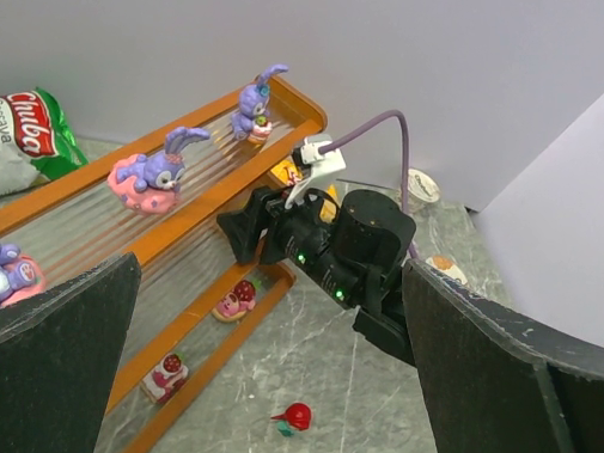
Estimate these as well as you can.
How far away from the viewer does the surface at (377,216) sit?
42.5 cm.

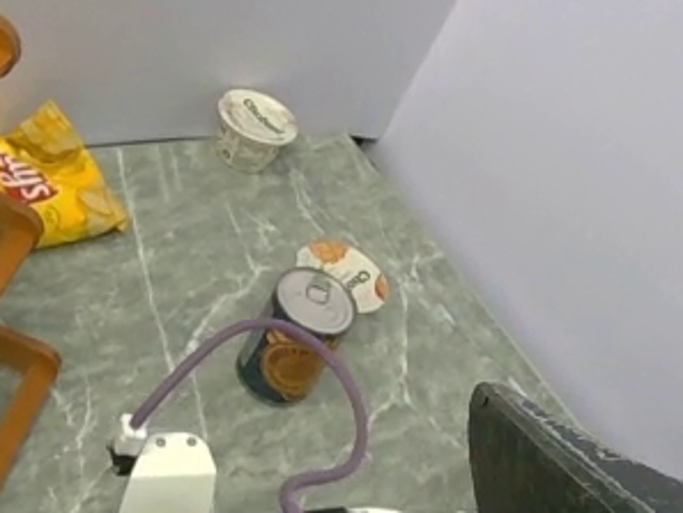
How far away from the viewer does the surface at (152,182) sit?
95.1 cm.

